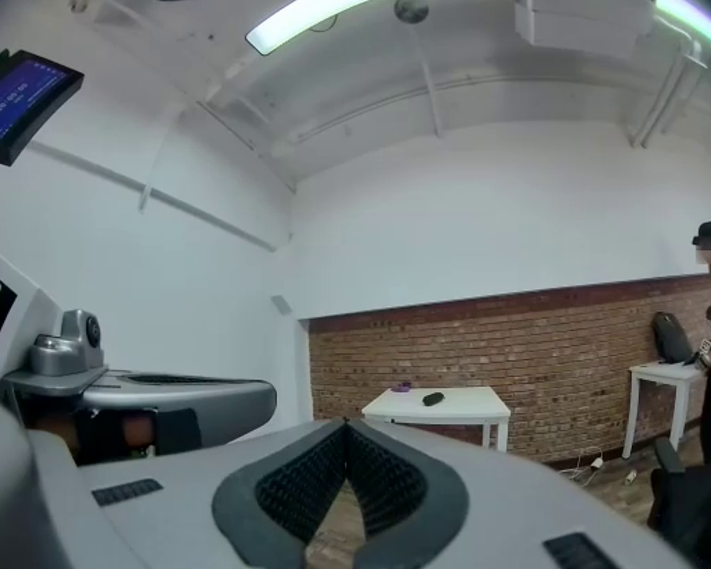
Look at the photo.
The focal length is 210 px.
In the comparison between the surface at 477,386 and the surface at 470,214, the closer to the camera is the surface at 477,386.
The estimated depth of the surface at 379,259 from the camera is 1.81 m.
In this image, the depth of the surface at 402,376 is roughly 1.62 m.
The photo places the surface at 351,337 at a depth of 1.90 m.
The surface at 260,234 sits 1.94 m from the camera.
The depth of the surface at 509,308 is 1.43 m.
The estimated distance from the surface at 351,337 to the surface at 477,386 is 1.15 m.
